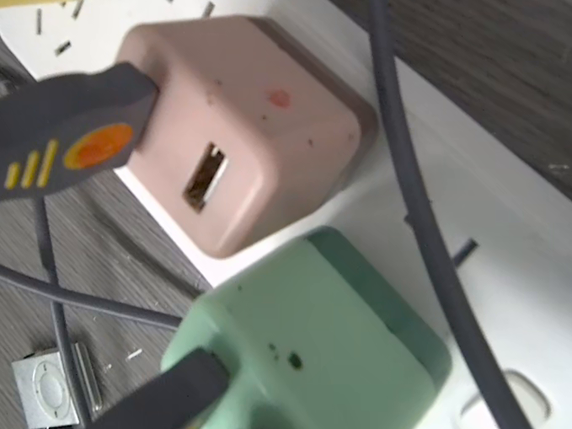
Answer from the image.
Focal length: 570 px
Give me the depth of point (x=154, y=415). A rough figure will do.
The camera is 0.09 metres from point (x=154, y=415).

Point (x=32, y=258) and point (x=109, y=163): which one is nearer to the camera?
Point (x=109, y=163) is nearer the lens.

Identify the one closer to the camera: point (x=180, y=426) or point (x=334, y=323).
Point (x=180, y=426).

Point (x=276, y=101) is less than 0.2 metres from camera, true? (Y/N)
Y

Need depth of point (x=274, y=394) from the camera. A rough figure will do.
0.10 metres or so.

